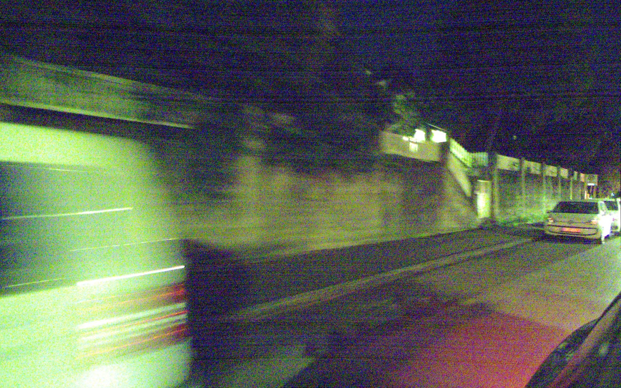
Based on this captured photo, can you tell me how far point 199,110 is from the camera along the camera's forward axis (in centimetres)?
521

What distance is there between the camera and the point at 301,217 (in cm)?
727

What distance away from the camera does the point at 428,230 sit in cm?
1070

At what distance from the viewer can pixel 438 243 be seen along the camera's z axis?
900 centimetres

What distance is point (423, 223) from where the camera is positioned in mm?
10496

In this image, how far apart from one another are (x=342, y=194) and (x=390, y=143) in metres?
2.62

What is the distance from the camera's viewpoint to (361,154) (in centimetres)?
825

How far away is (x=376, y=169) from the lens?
29.3 ft

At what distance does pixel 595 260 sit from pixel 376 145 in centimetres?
568

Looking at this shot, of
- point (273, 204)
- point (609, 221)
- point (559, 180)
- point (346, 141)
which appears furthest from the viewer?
point (559, 180)

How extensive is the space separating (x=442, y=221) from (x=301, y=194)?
6435mm

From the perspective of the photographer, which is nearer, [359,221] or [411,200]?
[359,221]

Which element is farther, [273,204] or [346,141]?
[346,141]

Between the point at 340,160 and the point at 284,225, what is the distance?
1.99 metres

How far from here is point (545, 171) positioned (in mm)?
19386

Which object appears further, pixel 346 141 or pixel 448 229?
pixel 448 229

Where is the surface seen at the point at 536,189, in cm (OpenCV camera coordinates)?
(1301, -4, 1815)

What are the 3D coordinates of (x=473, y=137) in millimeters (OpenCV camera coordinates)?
(14169, -4286, 27202)

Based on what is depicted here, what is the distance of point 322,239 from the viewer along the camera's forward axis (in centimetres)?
763

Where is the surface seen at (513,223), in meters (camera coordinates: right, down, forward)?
(9.69, 1.52, 15.02)

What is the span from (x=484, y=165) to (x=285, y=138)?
11926 mm

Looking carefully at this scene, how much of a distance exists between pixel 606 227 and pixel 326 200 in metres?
10.1

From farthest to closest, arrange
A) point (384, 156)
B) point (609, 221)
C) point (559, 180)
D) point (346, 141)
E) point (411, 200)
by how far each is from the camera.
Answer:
1. point (559, 180)
2. point (609, 221)
3. point (411, 200)
4. point (384, 156)
5. point (346, 141)
